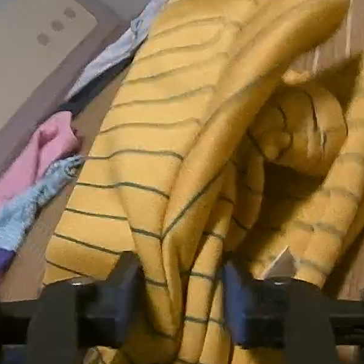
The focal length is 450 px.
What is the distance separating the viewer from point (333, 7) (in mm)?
126

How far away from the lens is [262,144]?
13.9 centimetres

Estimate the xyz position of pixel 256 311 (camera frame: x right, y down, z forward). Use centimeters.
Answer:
(1.6, 2.8, 9.3)

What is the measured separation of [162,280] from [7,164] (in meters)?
1.646

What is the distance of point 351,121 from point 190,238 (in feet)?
0.230

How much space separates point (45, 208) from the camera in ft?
2.000

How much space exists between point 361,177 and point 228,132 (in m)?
0.048

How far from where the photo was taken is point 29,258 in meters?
0.518

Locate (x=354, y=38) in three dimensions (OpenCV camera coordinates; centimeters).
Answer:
(10.4, -8.4, 24.8)

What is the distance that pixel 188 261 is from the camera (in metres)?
0.119

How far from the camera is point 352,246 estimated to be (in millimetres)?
145

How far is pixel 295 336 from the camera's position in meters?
0.074

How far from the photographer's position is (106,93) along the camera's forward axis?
902mm

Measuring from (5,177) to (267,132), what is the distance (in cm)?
64.5
